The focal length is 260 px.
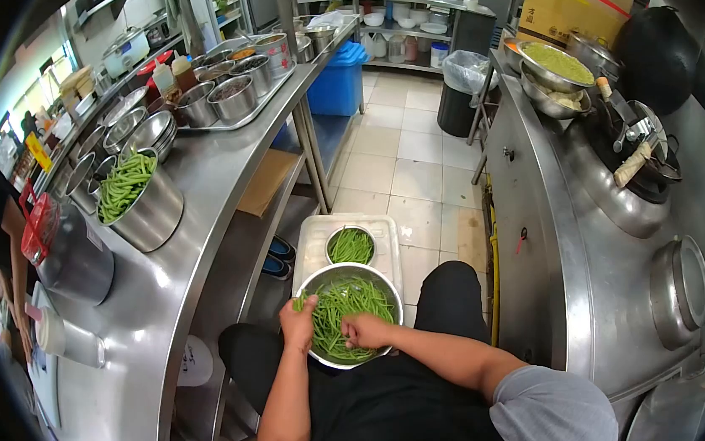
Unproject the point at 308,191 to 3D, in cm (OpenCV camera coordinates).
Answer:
(-22.5, -14.8, 131.1)

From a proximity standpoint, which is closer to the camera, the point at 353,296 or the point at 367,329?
the point at 367,329

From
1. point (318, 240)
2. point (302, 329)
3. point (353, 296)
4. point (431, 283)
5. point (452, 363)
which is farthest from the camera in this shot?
point (318, 240)

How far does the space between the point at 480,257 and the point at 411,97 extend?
59.79 inches

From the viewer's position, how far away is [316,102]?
1.628 meters

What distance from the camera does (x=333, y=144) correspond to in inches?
58.55

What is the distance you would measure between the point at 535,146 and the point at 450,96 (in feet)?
3.654

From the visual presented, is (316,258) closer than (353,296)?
No

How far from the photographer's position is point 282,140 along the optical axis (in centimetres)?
156.1

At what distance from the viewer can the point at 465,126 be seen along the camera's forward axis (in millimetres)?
1635

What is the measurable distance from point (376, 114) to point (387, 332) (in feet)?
5.685

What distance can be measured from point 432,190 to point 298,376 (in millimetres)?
1294

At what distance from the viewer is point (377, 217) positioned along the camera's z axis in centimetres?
102.7

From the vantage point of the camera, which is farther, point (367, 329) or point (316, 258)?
point (316, 258)

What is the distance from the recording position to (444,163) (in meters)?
1.594

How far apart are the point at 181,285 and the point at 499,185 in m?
1.093

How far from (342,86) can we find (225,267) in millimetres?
1254

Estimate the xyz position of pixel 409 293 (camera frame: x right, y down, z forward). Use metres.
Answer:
(0.265, 0.351, 1.180)

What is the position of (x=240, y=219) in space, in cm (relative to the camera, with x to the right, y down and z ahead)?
(-39.1, -0.2, 84.1)

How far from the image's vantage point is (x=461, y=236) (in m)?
1.333

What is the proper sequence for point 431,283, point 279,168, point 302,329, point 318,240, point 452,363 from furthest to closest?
point 318,240 → point 279,168 → point 431,283 → point 302,329 → point 452,363

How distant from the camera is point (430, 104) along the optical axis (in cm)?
195.0

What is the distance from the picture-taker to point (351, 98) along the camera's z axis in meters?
1.498
